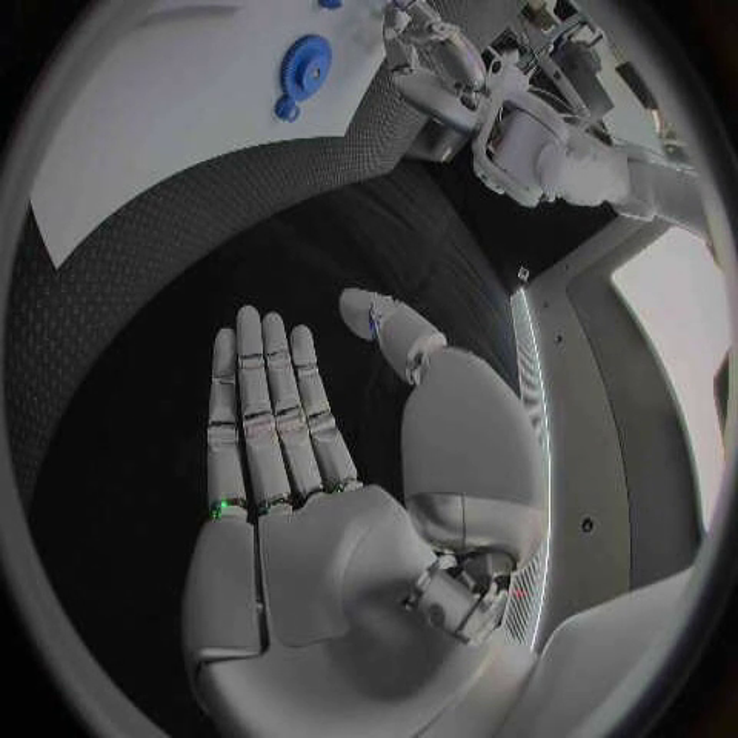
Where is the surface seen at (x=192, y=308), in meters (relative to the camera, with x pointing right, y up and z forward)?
(-0.205, 0.057, 0.194)

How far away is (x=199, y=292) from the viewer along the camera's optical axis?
0.201 meters

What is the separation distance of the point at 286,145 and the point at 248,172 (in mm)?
59

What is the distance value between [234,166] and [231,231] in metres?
0.089

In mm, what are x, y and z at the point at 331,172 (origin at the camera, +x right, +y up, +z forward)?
(-65, 312, 339)

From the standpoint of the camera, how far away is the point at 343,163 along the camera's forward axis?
34.5cm

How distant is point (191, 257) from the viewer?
18.7 centimetres

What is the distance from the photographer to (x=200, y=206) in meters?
0.152

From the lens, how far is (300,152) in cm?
22.5

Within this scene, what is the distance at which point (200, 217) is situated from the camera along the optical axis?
161 mm

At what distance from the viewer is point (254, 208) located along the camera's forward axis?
237mm

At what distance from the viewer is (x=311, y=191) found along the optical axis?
336 millimetres
